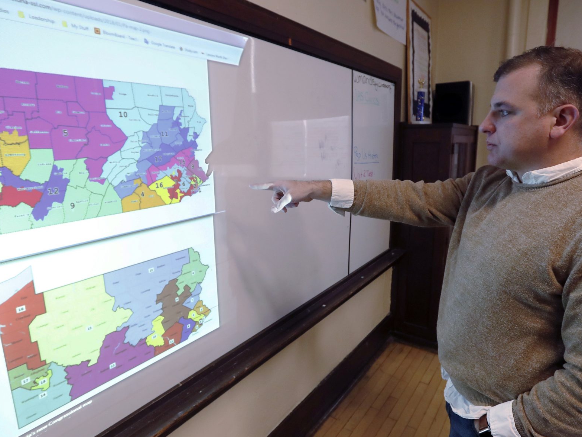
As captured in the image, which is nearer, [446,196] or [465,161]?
[446,196]

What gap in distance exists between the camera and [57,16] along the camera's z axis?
2.36 ft

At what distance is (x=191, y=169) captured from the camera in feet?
3.38

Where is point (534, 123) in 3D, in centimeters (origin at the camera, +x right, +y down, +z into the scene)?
(54, -21, 86)

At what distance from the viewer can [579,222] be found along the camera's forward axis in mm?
780

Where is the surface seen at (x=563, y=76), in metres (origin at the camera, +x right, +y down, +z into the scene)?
(0.58, -0.30, 0.83)

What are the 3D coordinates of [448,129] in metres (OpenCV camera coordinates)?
(0.94, -0.53, 2.29)

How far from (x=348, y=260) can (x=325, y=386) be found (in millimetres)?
653

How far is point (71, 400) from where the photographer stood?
0.81m

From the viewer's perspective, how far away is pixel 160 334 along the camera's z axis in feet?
3.27

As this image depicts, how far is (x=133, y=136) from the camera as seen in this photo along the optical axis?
878 mm

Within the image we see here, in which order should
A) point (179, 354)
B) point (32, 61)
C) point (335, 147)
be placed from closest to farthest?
point (32, 61), point (179, 354), point (335, 147)

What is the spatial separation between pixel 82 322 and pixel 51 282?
12 cm

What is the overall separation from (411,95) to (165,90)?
6.57ft

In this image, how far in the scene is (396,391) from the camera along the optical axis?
2161 mm

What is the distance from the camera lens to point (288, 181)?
1071mm

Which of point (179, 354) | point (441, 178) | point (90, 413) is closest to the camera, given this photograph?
point (90, 413)

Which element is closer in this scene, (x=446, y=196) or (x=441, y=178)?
(x=446, y=196)

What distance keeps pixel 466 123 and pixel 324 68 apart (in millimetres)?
1532

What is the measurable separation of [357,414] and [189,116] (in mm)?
1734

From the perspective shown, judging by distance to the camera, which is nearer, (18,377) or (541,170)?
(18,377)

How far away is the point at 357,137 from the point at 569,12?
1799 mm

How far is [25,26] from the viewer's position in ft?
2.22
